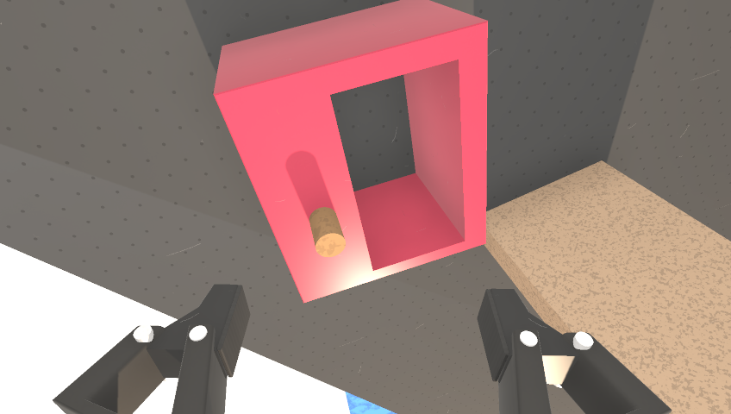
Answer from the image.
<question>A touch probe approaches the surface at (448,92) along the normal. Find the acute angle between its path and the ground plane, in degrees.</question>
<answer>0</answer>
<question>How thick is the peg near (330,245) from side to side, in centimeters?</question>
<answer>1.3</answer>
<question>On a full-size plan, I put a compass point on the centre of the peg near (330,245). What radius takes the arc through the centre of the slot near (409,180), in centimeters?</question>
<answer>4.3</answer>
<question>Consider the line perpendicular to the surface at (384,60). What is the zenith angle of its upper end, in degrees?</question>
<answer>0</answer>
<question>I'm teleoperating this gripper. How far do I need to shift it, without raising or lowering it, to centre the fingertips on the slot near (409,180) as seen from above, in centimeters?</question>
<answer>3.7</answer>
